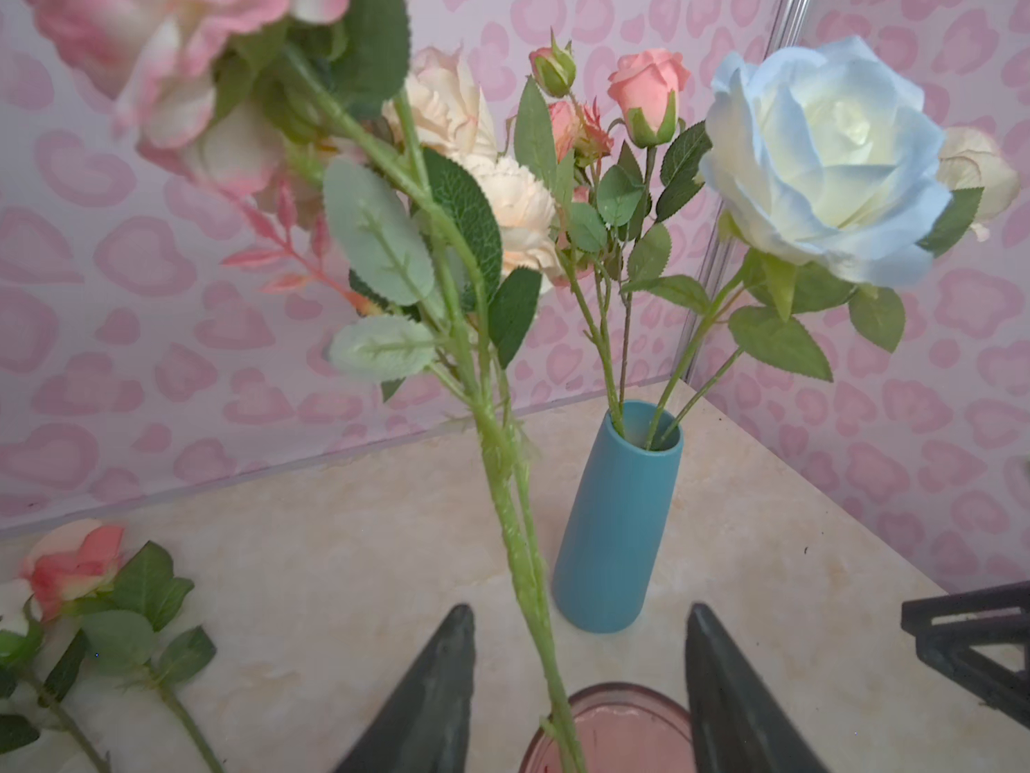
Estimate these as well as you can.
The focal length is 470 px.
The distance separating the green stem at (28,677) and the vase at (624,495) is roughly 46.5 cm.
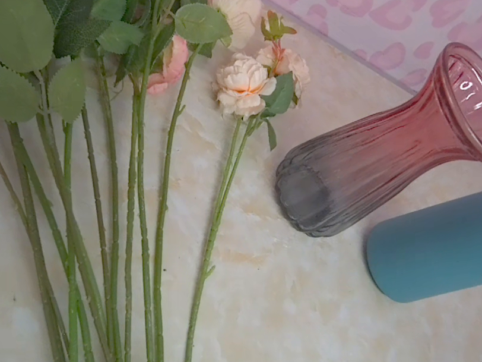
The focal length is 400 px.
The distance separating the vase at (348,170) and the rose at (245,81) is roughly 13.9 cm.
